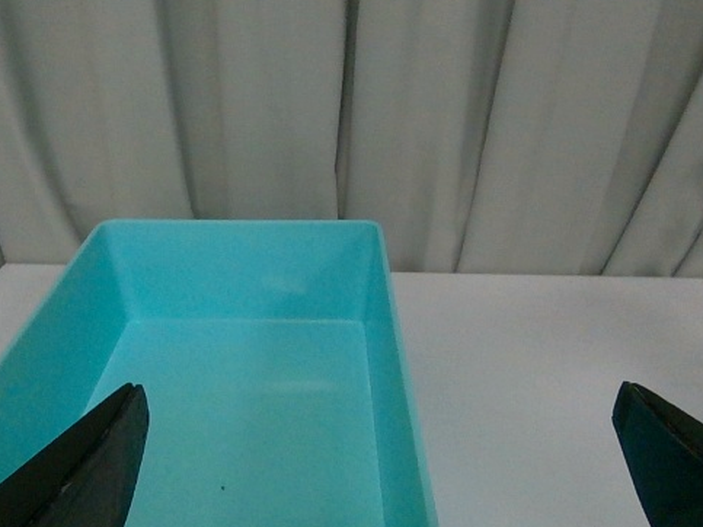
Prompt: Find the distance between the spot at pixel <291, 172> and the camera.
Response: Roughly 53.9 centimetres.

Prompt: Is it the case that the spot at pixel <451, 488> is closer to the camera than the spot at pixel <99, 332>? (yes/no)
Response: yes

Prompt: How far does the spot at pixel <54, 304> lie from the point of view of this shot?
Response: Around 38.4 centimetres.

